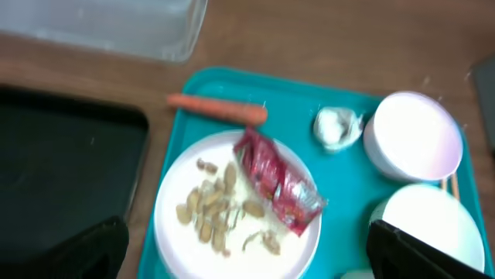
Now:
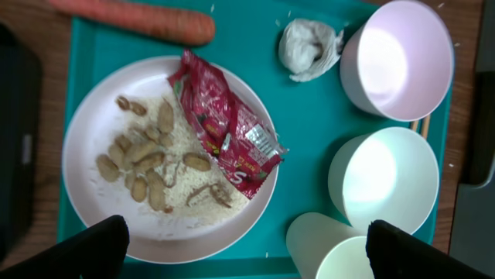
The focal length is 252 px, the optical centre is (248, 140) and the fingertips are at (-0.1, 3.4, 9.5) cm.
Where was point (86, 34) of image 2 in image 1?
[182, 120]
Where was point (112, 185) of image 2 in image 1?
[185, 227]
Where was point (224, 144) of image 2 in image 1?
[276, 192]
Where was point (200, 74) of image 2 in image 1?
[257, 142]
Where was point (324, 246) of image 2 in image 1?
out of view
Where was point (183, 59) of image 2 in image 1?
[246, 132]
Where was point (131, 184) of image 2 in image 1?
[200, 225]
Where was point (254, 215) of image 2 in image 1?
[303, 262]
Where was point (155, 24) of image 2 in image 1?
[228, 112]
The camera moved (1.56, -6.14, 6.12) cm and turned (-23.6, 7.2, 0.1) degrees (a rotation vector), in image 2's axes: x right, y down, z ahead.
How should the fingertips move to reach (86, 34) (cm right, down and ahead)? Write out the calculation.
Same point in image 1: (182, 120)
Lens distortion: small
Without the rotation = (182, 120) rotated by (23.6, -7.2, -0.1) degrees = (135, 1)
Parallax in x = 135 − 86 = 49 px
Pixels from centre = 135 − 248 = -113 px
Depth = (focal length × move right − pixels from centre × move ahead) ÷ parallax = (252 × 1.56 − (-113) × 6.12) ÷ 49 = (393.12 − (-691.56)) ÷ 49 = 1084.68 ÷ 49 = 22.1 cm
Right of the camera ≈ -14.4 cm
Down from the camera ≈ -9.3 cm
From the fingertips = (right, down, depth) − fingertips = (-14.4, -9.3, 22.1) − (-0.1, 3.4, 9.5) = (-14.3, -12.7, 12.6) cm
Would the fingertips close on that exact spot? no
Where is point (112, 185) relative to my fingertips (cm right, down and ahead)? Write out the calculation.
Same point in image 1: (185, 227)
Lens distortion: small
Without the rotation = (185, 227) rotated by (23.6, -7.2, -0.1) degrees = (154, 121)
Parallax in y = 121 − 185 = -64 px
Pixels from centre = 121 − 140 = -19 px
Depth = (focal length × move down − pixels from centre × move ahead) ÷ parallax = (252 × (-6.14) − (-19) × 6.12) ÷ (-64) = (-1547.28 − (-116.28)) ÷ (-64) = -1431 ÷ (-64) = 22.4 cm
Right of the camera = (x − centre x) × depth ÷ focal length = (112 − 248) × 22.4 ÷ 252 = -12.1 cm
Down from the camera = (y − centre y) × depth ÷ focal length = (185 − 140) × 22.4 ÷ 252 = 4.0 cm
From the fingertips = (right, down, depth) − fingertips = (-12.1, 4.0, 22.4) − (-0.1, 3.4, 9.5) = (-12.0, 0.6, 12.9) cm
Would the fingertips close on that exact spot? no
